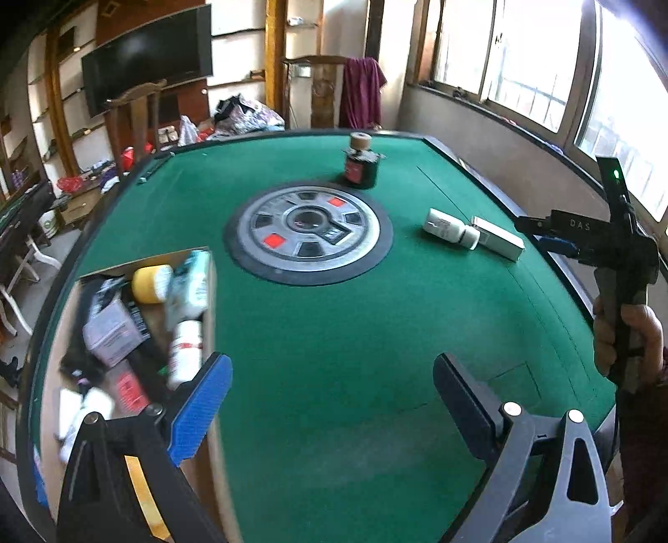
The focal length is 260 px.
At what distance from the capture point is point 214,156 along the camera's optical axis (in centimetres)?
50.3

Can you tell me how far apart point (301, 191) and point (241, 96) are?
1572mm

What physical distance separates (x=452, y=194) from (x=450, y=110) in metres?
1.360

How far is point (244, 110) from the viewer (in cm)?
141.7

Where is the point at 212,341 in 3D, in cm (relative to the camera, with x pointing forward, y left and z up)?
(21.6, 11.2, -5.5)

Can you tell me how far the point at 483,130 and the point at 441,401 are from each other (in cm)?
149.3

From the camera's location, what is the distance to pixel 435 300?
264mm

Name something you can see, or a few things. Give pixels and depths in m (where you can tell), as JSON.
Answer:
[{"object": "white pill bottle", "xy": [185, 351], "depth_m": 0.169}, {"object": "cardboard box", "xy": [211, 292]}, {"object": "yellow roll", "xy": [150, 284], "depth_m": 0.206}, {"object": "tan lid", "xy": [360, 142], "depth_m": 0.357}, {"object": "grey round disc", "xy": [307, 229], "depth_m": 0.326}]

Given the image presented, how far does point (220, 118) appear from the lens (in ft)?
4.967

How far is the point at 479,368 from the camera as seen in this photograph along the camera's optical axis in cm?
21.2

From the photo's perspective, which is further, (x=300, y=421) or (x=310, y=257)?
(x=310, y=257)

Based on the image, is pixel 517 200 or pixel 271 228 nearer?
pixel 271 228

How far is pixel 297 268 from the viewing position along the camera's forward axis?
28.1cm

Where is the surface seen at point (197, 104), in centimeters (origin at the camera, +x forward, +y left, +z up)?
(152.7, 112.1, 147.0)

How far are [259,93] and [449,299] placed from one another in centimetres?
222.7

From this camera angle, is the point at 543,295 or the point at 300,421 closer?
the point at 300,421

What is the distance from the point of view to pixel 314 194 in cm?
38.4

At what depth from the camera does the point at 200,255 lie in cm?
22.6
